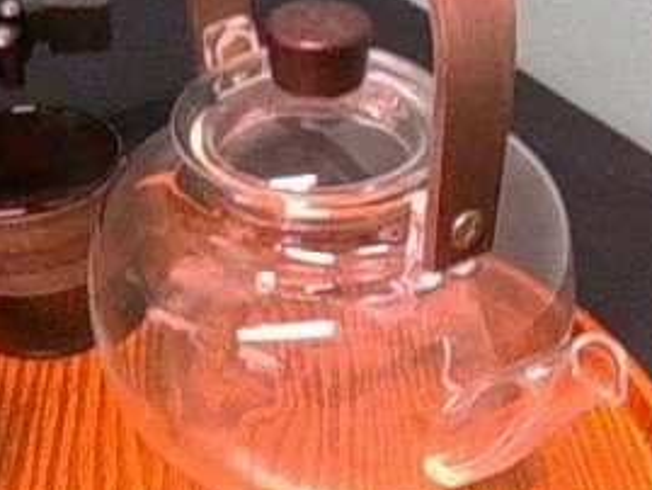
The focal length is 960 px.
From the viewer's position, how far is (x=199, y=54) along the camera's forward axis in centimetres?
29.9

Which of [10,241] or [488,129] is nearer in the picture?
[488,129]

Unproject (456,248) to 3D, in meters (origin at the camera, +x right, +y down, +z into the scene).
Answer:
(0.030, 0.001, 0.220)

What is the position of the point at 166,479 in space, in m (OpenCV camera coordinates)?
(-0.048, 0.070, 0.283)

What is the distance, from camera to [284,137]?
9.94 inches

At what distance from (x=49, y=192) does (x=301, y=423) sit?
16.1 cm

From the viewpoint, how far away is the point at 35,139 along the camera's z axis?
351 mm

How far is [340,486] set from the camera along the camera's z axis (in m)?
0.25

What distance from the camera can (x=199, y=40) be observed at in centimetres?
29.8

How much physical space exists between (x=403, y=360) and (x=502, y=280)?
32mm

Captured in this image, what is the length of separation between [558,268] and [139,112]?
27.6 cm

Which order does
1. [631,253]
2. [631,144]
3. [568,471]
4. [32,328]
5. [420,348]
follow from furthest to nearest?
[631,144]
[631,253]
[32,328]
[568,471]
[420,348]

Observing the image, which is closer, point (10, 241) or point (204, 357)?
point (204, 357)

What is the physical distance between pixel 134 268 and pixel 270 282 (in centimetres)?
4.5

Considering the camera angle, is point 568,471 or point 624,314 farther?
point 624,314

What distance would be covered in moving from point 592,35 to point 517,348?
0.26 meters

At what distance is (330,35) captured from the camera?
0.799 feet

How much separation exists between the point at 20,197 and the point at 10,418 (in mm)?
87

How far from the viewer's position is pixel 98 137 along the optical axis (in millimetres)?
342

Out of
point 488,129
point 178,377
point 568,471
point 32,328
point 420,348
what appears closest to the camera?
point 488,129

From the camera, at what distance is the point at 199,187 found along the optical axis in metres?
0.25

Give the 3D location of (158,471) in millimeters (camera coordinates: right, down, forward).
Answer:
(-50, 69, 285)

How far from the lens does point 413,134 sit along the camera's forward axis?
24.9 cm
